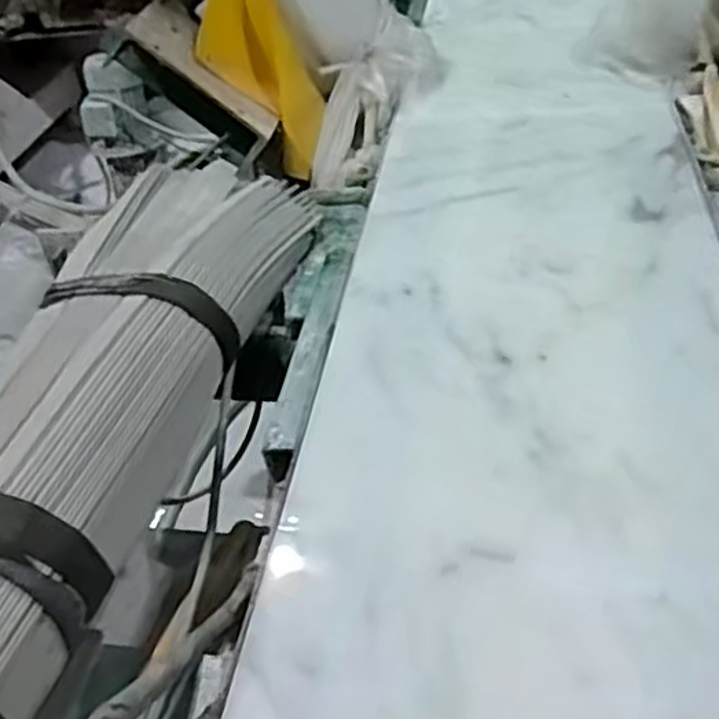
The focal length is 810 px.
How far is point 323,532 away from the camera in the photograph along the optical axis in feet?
2.35

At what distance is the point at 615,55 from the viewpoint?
147.7 cm

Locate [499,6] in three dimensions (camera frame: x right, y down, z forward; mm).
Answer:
(316, -799, 1836)

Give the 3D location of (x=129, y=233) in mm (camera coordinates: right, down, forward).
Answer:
(-347, -191, 1203)

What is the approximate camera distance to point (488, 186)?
47.01 inches

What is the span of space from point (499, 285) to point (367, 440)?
300 millimetres

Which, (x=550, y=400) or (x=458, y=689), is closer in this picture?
(x=458, y=689)

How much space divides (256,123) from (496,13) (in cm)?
72.5

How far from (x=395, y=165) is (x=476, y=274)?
0.35 m

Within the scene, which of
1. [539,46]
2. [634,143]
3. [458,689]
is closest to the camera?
[458,689]

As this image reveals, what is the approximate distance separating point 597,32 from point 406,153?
49.4 centimetres

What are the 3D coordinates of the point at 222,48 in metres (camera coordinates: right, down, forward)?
(-0.239, -0.540, 1.388)

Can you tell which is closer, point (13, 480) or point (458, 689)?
point (458, 689)

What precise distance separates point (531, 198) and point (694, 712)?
2.440ft

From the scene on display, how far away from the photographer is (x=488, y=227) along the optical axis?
109.5 cm

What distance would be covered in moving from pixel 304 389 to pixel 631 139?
2.319 ft

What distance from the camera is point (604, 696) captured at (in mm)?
585

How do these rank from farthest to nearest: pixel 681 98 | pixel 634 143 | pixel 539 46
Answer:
pixel 539 46
pixel 681 98
pixel 634 143

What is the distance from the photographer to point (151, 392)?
1.01 m

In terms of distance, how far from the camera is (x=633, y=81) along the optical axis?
4.710 ft

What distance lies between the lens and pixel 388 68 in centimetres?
145.6

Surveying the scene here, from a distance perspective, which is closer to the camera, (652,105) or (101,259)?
(101,259)

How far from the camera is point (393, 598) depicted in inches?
26.15
